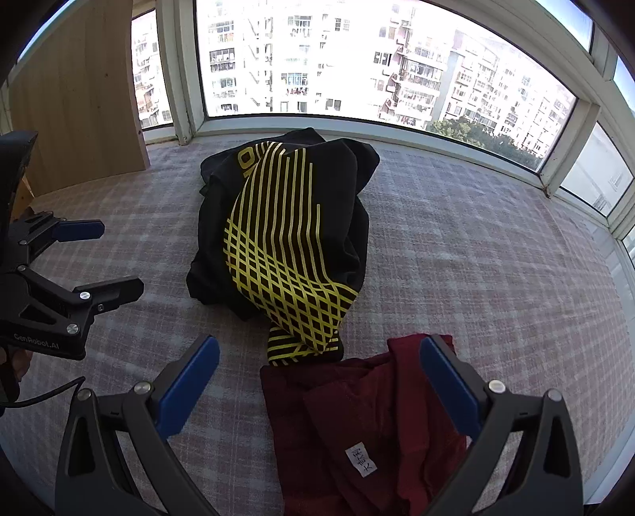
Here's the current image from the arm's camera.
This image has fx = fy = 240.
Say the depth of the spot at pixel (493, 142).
0.398m.
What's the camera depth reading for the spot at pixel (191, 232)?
0.260m.
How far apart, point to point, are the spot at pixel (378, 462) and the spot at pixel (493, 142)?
0.614m.
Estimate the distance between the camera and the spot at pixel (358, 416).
0.138m.
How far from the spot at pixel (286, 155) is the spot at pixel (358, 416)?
0.217m.
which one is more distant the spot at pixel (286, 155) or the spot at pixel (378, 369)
The spot at pixel (286, 155).
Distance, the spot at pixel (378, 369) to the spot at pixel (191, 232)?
0.245m.
